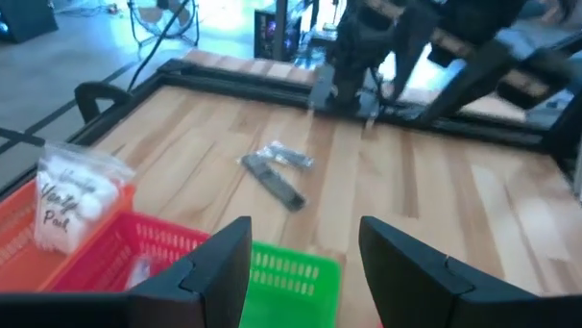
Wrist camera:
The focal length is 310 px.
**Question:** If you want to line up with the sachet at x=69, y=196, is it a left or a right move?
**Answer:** left

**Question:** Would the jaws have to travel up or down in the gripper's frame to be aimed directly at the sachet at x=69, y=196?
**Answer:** down

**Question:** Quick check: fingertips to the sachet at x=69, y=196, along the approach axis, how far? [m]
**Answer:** 0.185 m

